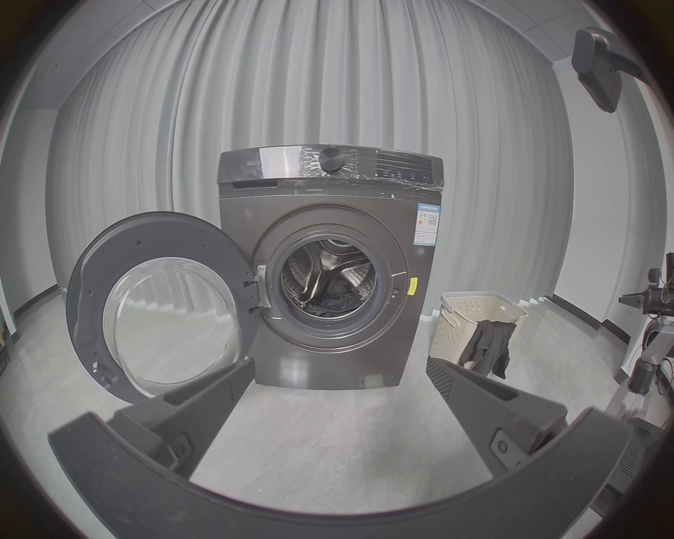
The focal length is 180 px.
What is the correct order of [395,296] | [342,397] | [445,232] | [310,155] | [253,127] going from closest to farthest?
1. [310,155]
2. [395,296]
3. [342,397]
4. [253,127]
5. [445,232]

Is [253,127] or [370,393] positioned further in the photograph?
[253,127]

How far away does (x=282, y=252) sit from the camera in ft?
1.57

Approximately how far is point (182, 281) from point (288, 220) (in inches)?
40.55

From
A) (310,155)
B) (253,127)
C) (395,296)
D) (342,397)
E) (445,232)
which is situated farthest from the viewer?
(445,232)

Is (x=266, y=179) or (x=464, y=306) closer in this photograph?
(x=266, y=179)

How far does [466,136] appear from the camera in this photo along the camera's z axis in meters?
0.82

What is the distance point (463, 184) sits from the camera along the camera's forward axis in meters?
0.94

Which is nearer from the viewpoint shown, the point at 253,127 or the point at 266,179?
the point at 266,179

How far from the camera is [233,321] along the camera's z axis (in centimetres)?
35.3

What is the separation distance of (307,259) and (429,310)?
93.0 centimetres

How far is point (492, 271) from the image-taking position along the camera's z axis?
1130 mm

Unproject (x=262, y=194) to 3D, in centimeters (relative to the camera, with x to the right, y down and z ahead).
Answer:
(-18.3, -18.6, 41.9)

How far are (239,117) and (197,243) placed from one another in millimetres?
908

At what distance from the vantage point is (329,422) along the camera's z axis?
1.747ft

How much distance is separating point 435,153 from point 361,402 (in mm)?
1326

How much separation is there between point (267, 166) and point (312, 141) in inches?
23.85

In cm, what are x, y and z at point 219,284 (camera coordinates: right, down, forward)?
(-26.7, 3.6, 37.4)

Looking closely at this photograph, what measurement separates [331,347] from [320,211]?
43.0 centimetres

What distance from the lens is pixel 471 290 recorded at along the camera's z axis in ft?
3.80

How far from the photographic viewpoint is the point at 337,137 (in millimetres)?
819

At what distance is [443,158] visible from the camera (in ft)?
2.86

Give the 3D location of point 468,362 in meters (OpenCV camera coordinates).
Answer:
(0.517, 0.369, 0.572)
